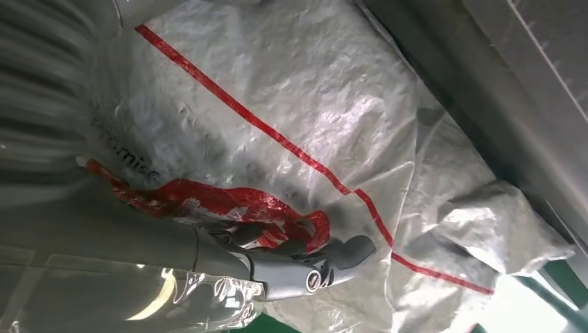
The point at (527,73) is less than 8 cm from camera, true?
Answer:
Nope.
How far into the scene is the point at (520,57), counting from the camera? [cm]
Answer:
About 11.8 cm from the camera.
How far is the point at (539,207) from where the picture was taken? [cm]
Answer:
The camera is 18.7 cm from the point at (539,207).
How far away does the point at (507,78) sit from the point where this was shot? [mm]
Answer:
About 126 mm.
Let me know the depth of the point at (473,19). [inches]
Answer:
Around 4.5 in.
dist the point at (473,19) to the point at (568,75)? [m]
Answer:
Just about 0.049 m.
